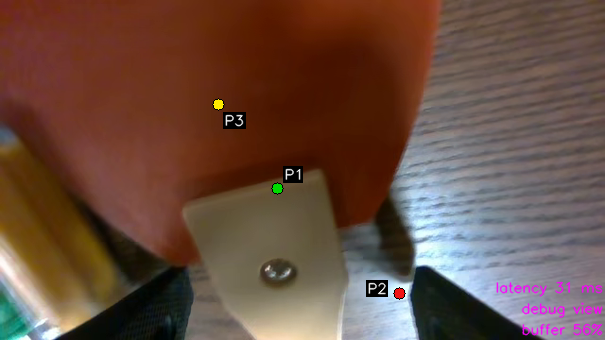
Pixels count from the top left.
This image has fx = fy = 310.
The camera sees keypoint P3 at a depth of three inches.
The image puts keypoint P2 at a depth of four inches.
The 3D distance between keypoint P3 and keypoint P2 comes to three inches.
